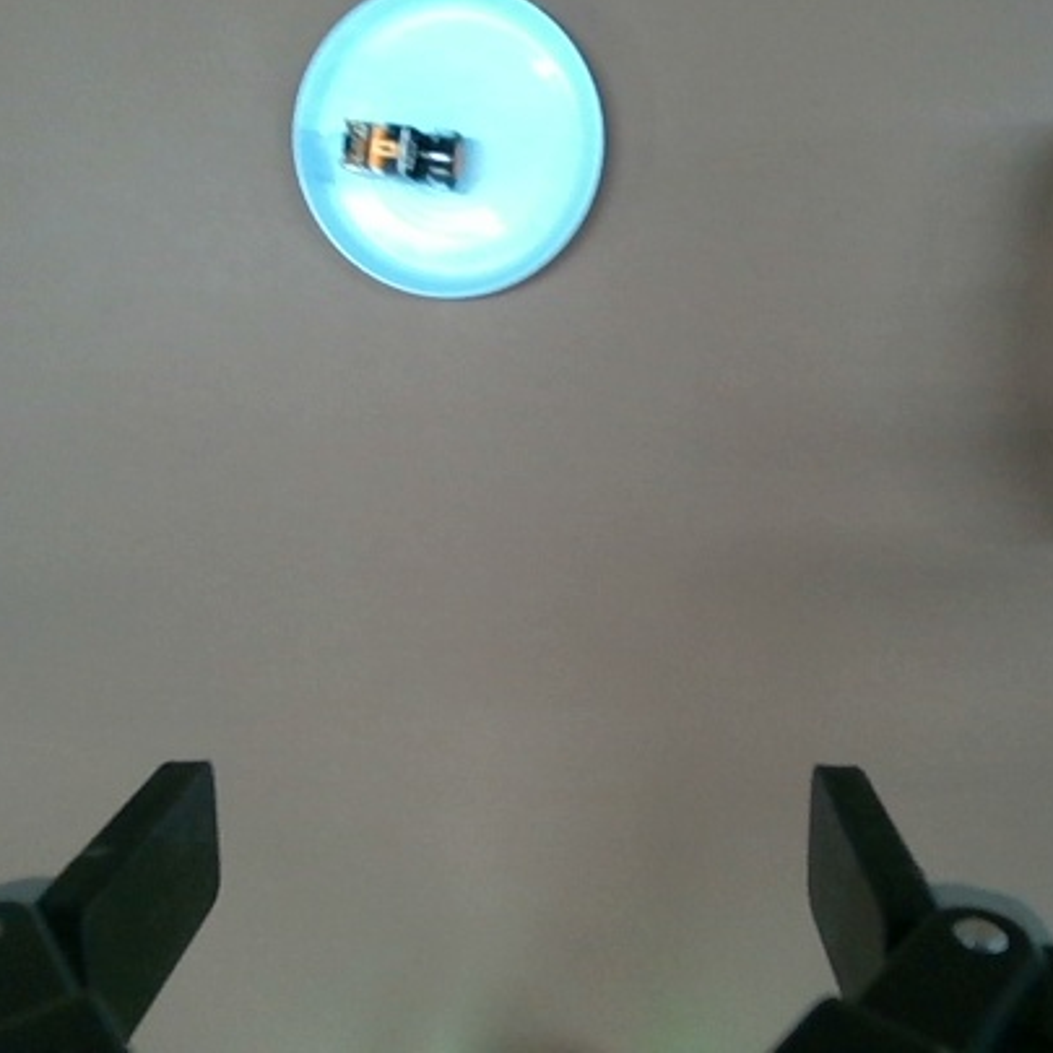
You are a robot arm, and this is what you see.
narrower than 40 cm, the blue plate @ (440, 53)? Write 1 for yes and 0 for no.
1
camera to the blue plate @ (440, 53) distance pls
approx. 60.3 cm
